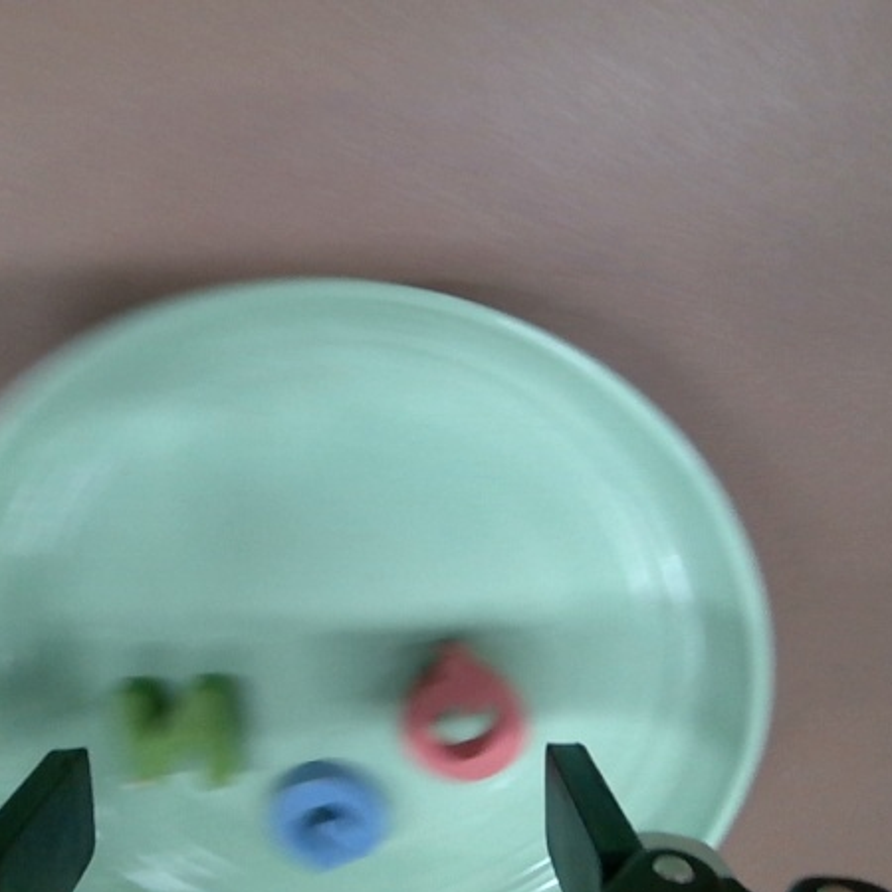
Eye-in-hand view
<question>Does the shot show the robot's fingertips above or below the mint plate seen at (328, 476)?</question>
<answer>Below.</answer>
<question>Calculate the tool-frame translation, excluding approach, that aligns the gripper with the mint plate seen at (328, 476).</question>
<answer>Right by 0.1cm, then up by 5.8cm.</answer>
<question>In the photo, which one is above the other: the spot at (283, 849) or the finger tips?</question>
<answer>The finger tips.</answer>
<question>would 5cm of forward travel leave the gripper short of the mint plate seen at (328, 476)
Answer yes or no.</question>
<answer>No.</answer>
